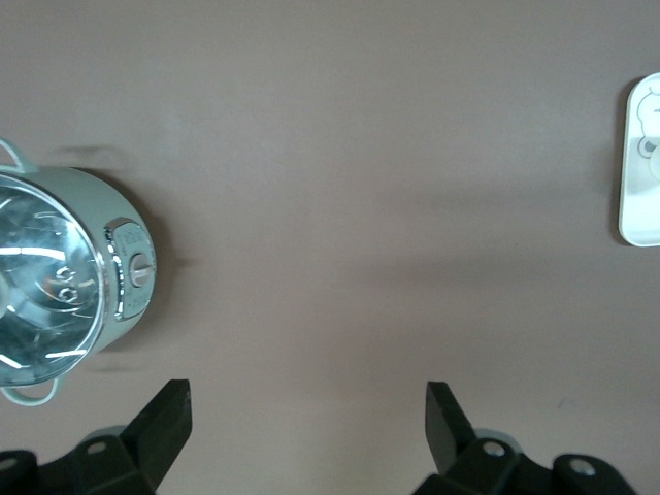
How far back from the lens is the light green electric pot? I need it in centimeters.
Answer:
48.5
